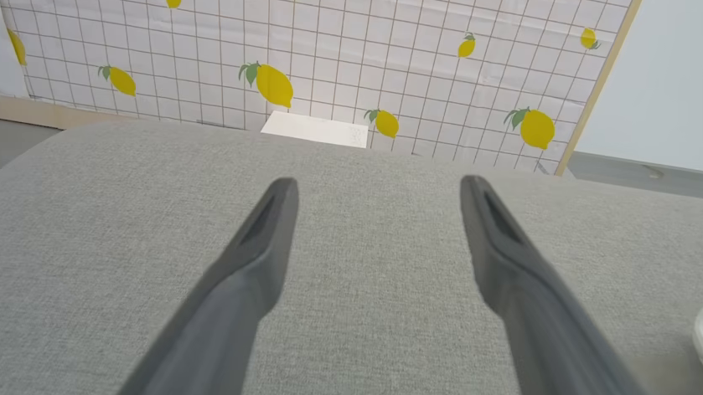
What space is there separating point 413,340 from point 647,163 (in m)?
1.205

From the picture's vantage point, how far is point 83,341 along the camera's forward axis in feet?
0.709

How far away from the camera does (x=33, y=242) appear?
0.885ft

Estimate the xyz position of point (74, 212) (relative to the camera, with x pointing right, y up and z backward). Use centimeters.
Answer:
(-20.0, -1.0, -29.7)

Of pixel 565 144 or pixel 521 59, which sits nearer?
pixel 521 59

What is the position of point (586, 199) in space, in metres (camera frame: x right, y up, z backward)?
(0.226, -0.002, -0.387)

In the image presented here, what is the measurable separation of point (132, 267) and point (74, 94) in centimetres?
90.8

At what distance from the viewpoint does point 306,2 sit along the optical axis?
0.780 metres

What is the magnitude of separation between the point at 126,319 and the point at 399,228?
18.5 centimetres

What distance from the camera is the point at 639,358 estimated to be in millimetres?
239

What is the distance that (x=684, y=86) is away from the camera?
978 millimetres

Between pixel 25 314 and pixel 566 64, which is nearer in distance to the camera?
pixel 25 314

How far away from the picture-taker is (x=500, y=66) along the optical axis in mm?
827

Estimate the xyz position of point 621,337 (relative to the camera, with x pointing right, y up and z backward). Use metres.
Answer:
(0.165, -0.086, -0.250)

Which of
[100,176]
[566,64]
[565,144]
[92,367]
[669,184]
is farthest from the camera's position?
[669,184]

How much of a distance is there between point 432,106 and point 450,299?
69.3cm

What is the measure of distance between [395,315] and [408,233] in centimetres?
7.7

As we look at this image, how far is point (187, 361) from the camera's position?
0.067 meters

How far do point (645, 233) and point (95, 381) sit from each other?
0.409 metres

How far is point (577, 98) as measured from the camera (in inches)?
33.55

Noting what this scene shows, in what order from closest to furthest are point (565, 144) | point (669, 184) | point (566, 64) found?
point (566, 64) < point (565, 144) < point (669, 184)

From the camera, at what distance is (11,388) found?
0.194m

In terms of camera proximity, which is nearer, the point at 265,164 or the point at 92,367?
the point at 92,367
